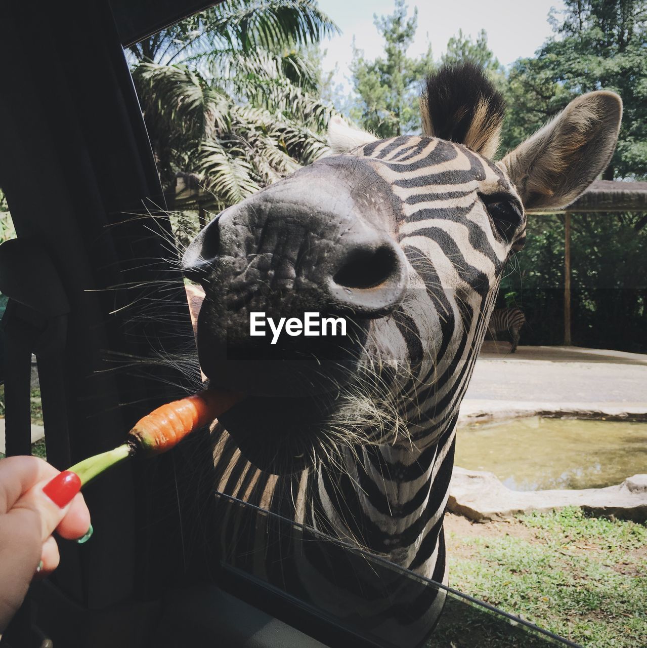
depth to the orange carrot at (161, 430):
545 mm
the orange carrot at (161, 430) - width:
29 mm
